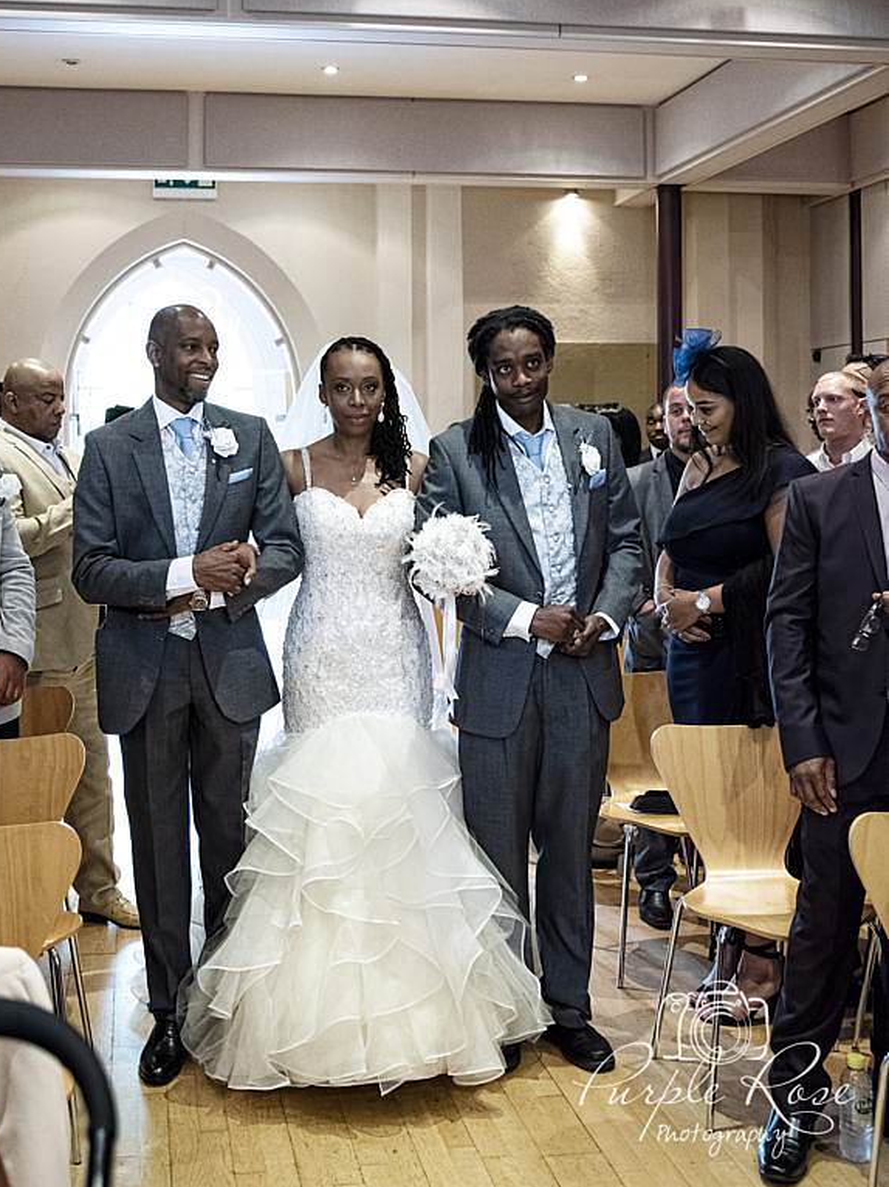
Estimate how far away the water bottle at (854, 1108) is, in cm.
353.1
